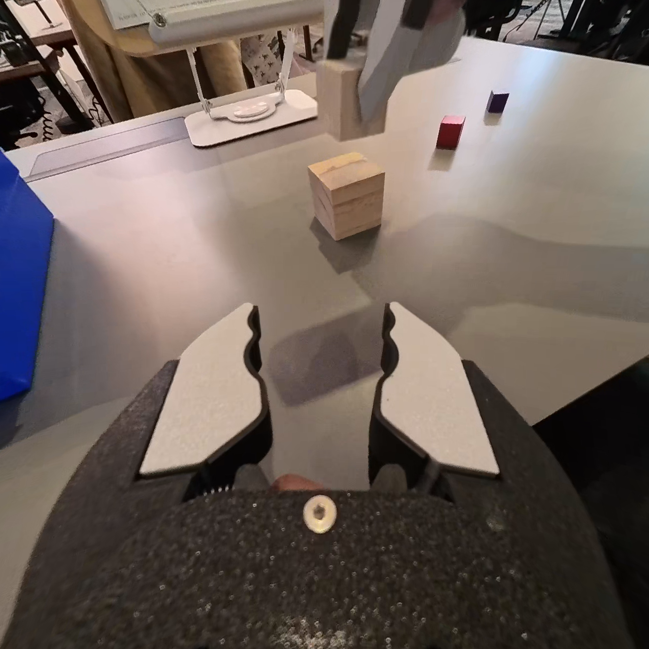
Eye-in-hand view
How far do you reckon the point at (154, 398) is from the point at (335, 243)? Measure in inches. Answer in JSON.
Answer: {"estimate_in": 8.4}
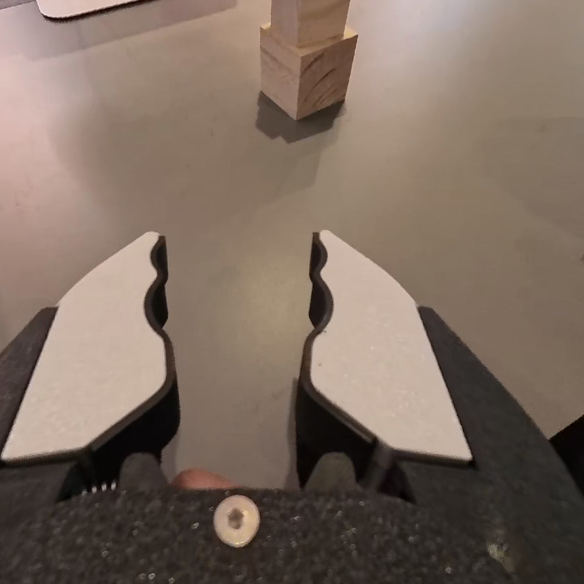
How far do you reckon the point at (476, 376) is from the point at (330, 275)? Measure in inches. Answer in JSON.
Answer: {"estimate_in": 1.6}
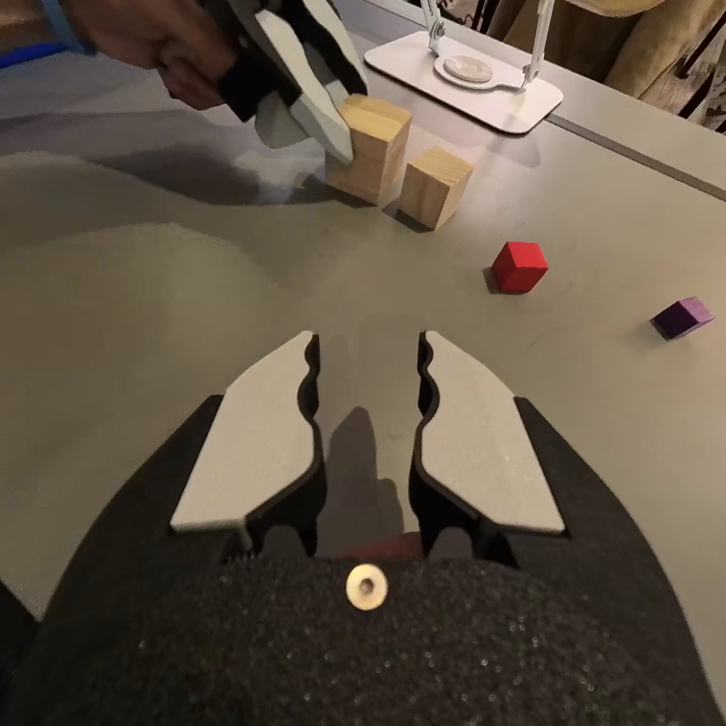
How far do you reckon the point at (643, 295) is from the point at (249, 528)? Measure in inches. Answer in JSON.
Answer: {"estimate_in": 12.8}
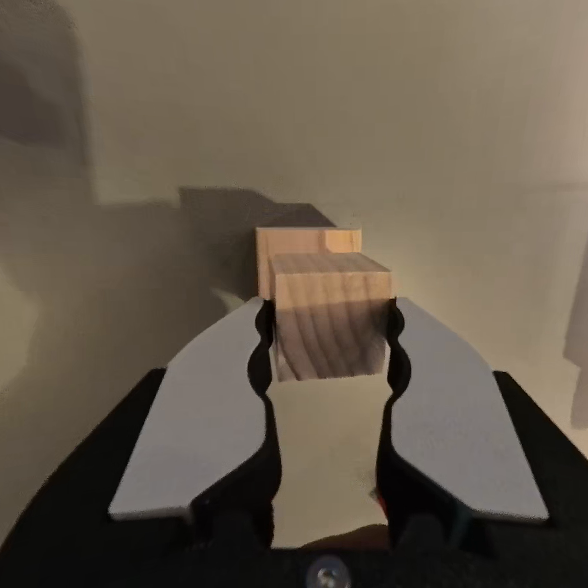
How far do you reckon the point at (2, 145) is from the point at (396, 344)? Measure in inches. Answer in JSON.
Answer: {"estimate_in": 8.5}
